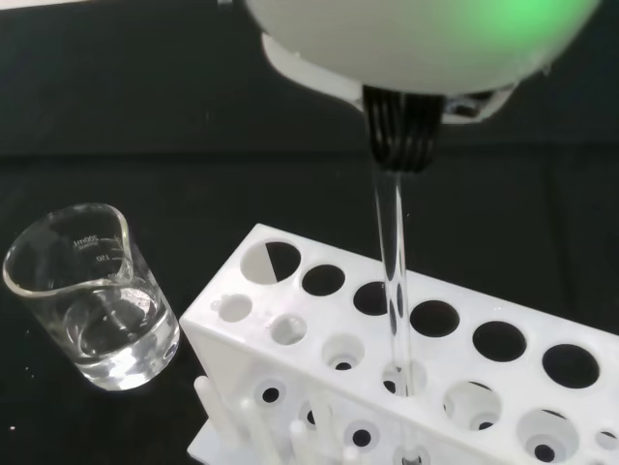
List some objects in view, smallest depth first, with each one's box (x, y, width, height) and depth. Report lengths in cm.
white test tube rack: [181, 225, 438, 240]; 27.6 cm
clear glass beaker: [2, 203, 178, 187]; 36.4 cm

